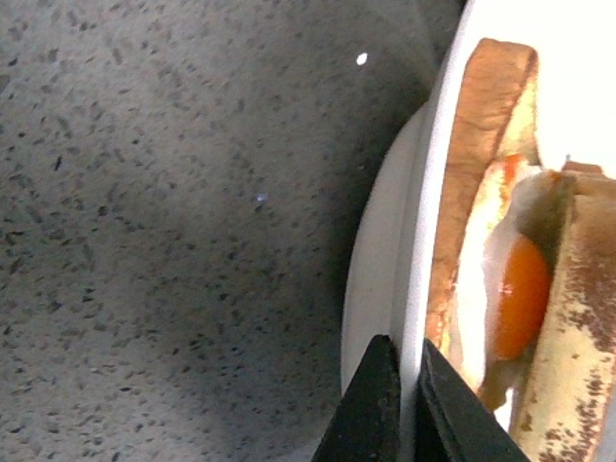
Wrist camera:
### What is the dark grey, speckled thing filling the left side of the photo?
It is a flat surface that looks like a worktop.

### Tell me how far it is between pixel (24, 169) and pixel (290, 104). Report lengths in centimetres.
7.1 cm

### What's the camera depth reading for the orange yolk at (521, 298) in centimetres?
14.8 cm

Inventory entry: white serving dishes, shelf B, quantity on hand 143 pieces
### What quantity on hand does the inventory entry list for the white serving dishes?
143 pieces

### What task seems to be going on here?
The gripper seems to be grasping or handling a white dish of food by its rim.

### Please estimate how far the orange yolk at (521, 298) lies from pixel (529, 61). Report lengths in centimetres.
6.2 cm

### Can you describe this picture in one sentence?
A black gripper is at the rim of a white dish holding browned, bread-like food with an orange piece in it, on a dark speckled surface.

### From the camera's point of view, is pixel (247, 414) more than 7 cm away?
yes

